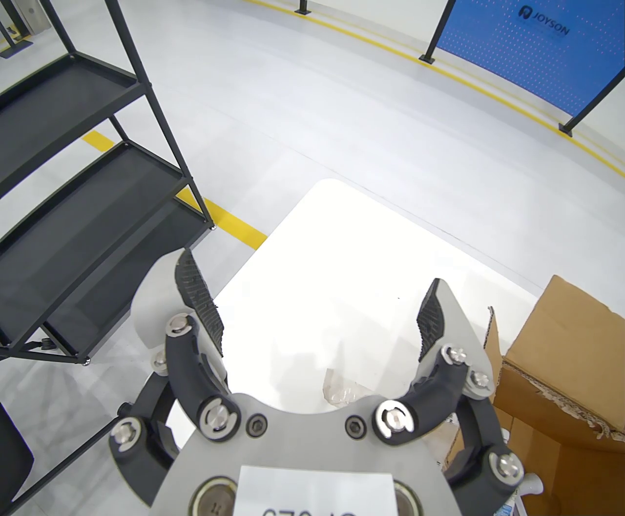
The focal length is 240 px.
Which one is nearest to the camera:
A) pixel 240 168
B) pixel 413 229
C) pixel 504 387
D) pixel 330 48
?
pixel 504 387

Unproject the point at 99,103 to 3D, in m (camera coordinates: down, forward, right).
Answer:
(-0.389, 0.524, -0.494)

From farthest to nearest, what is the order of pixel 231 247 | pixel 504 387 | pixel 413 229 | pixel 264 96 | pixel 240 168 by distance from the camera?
pixel 264 96, pixel 240 168, pixel 231 247, pixel 413 229, pixel 504 387

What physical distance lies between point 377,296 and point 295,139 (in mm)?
1324

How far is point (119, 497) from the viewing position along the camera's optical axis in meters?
0.705

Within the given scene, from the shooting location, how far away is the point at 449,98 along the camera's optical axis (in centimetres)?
181.6

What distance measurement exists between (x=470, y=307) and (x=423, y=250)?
0.148 m

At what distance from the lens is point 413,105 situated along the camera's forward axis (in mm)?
1726

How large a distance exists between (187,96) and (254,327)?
1.855 m

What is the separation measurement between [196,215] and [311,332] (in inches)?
38.40

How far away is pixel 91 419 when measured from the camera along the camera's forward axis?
804 millimetres

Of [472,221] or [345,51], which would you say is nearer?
[472,221]

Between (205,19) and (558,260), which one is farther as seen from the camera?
(205,19)

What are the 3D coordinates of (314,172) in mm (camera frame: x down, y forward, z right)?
(-533, 1364, 73)

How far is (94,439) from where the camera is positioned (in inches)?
26.26

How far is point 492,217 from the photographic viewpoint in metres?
1.356

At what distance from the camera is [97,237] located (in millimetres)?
751

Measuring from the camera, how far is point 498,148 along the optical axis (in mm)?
1622

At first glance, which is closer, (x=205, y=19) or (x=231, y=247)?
(x=231, y=247)

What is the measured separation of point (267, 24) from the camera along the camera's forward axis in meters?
2.053

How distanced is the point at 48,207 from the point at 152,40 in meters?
2.057

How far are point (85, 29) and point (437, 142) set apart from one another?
10.718 ft

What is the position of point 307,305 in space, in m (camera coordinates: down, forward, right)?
(0.079, 0.436, 0.011)
